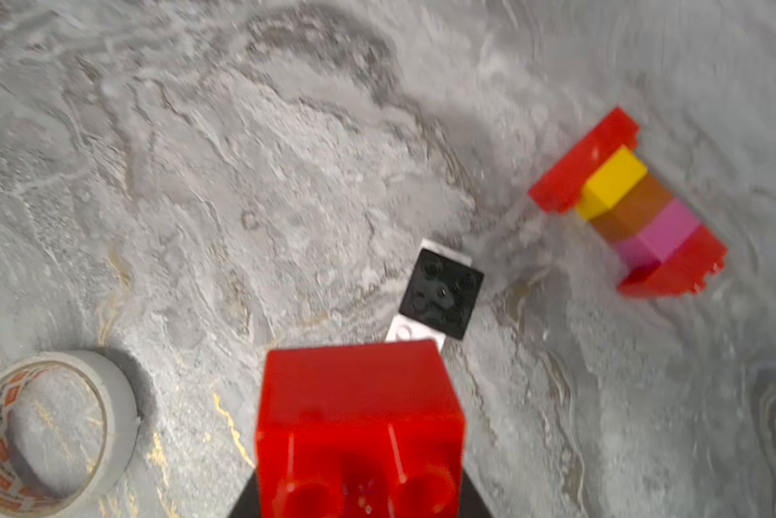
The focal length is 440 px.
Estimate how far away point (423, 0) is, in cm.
31.6
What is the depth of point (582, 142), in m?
0.260
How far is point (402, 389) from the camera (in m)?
0.077
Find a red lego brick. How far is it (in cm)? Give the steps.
Location: (360, 443)
Edge pixels: (259, 478), (461, 464)
Size in pixels = √((461 - 259)² + (478 - 464)²) = 202 px
Real size ≈ 3.3 cm
Distance = focal length · real size / size in pixels = 440 · 3.3 / 202 = 7.2 cm
